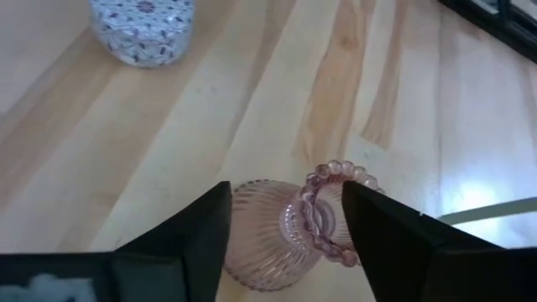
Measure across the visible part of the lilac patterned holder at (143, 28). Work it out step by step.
Real span ≈ 5.6 cm
Edge pixels: (96, 33), (190, 33)
Apparent span = 190 − 96 = 94 px
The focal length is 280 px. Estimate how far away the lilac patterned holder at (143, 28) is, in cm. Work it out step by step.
Distance from the camera = focal length × real span / apparent span = 280 × 5.6 / 94 = 16.7 cm
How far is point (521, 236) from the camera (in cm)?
25.7
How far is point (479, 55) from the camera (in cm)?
35.0
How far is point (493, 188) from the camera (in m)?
0.268
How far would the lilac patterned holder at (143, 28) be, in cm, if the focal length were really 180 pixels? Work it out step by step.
Distance from the camera = focal length × real span / apparent span = 180 × 5.6 / 94 = 10.7 cm
